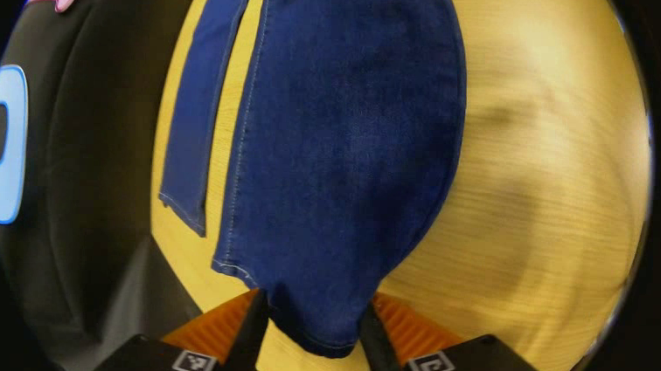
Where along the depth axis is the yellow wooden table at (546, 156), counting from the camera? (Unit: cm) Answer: Around 8.9 centimeters.
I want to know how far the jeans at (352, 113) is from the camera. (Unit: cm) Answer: Estimated at 14.8 centimeters.
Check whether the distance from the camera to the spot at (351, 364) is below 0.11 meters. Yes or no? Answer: no
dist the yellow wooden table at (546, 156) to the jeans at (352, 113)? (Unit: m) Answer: About 0.102 meters apart.
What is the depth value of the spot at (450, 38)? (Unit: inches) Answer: Roughly 4.2 inches from the viewpoint.
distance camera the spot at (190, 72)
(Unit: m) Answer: 0.340 meters or so.
